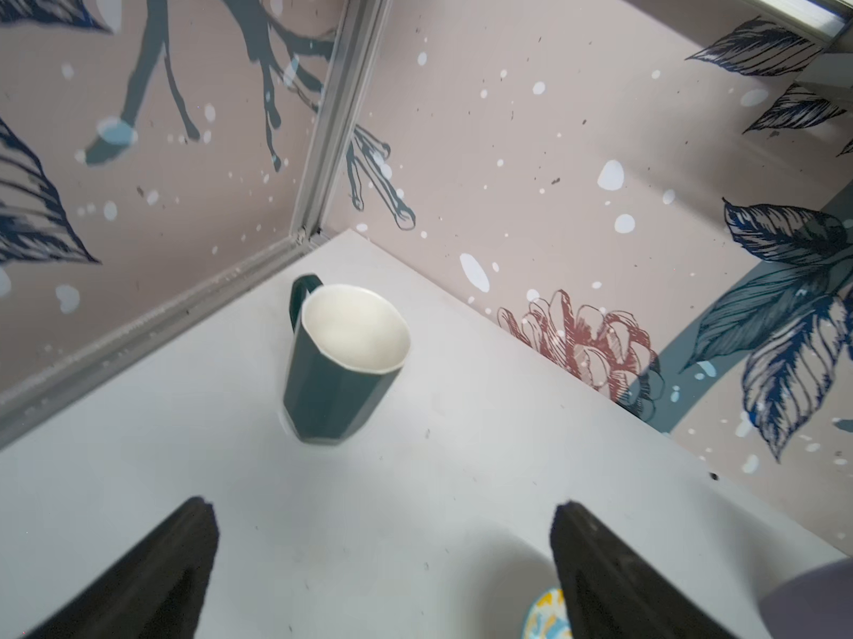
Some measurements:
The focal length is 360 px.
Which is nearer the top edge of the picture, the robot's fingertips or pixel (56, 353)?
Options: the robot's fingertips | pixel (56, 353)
pixel (56, 353)
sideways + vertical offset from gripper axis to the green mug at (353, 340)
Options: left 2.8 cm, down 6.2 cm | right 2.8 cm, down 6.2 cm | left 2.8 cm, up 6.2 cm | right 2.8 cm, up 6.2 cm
left 2.8 cm, down 6.2 cm
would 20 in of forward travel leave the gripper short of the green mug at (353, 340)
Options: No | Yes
No
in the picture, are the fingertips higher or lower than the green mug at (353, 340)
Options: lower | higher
lower
